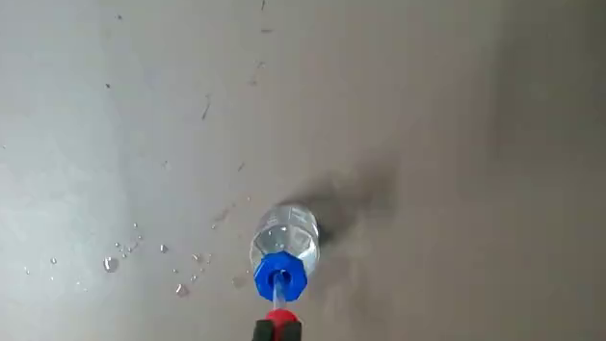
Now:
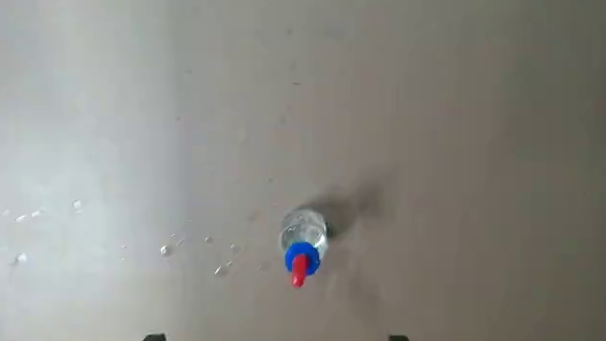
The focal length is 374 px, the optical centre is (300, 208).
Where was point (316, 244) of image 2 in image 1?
[302, 253]
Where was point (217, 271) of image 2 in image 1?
[178, 289]
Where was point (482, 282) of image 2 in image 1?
[523, 294]
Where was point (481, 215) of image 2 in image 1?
[522, 206]
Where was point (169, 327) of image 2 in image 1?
out of view
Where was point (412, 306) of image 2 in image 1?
[433, 327]
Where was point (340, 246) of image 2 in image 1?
[337, 251]
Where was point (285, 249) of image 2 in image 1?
[256, 264]
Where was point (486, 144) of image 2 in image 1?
[530, 111]
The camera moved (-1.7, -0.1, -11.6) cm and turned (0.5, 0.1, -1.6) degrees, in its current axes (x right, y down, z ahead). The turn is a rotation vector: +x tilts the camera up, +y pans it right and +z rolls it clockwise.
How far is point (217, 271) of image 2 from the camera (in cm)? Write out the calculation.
Same point in image 1: (178, 289)
Lens distortion: small
Corrected for the turn = (178, 289) rotated by (-0.5, -0.1, 1.6) degrees = (175, 289)
Parallax in x = 175 - 217 = -42 px
Pixels from centre = 175 - 300 = -125 px
Depth = (focal length · move right - pixels from centre · move ahead) / parallax = (374 · (-1.7) - (-125) · (-11.6)) / (-42) = (-635.8 - 1450) / (-42) = -2085.8 / (-42) = 49.7 cm
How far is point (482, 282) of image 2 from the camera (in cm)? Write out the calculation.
Same point in image 1: (523, 294)
Lens distortion: small
Corrected for the turn = (523, 294) rotated by (-0.5, -0.1, 1.6) degrees = (520, 304)
Parallax in x = 520 - 482 = 38 px
Pixels from centre = 520 - 300 = 220 px
Depth = (focal length · move right - pixels from centre · move ahead) / parallax = (374 · (-1.7) - 220 · (-11.6)) / 38 = (-635.8 - (-2552)) / 38 = 1916.2 / 38 = 50.4 cm
